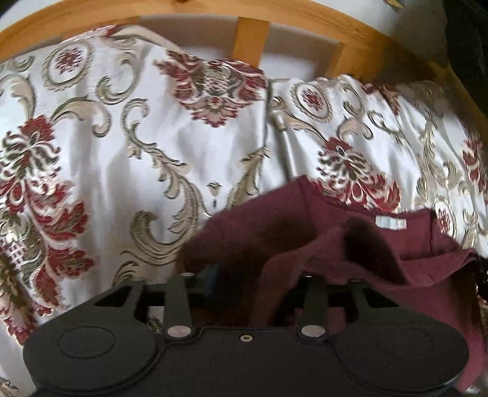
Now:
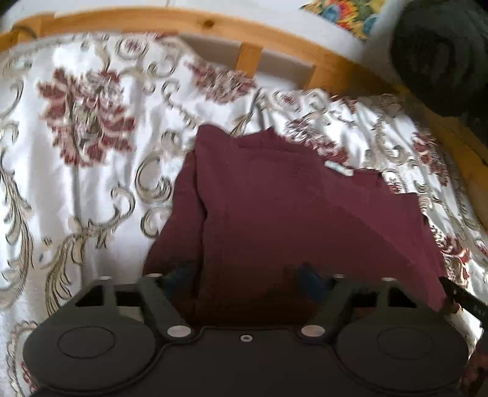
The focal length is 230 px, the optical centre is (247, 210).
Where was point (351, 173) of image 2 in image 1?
[404, 225]
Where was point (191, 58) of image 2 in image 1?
[162, 54]
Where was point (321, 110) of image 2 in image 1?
[358, 111]
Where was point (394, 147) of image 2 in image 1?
[444, 164]
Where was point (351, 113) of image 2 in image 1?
[395, 115]
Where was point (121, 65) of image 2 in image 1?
[53, 100]
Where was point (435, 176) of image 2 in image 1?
[482, 197]
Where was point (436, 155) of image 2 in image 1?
[483, 167]
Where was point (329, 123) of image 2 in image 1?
[371, 135]
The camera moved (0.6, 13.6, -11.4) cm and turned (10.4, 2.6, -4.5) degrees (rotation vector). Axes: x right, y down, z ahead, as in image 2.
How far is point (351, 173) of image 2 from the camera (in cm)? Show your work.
Same point in image 1: (404, 225)
Lens distortion: too large to triangulate
Depth by eye: about 34.6 cm
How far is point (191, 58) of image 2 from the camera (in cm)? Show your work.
Same point in image 1: (162, 54)
Lens distortion: too large to triangulate
Depth by eye: about 37.5 cm
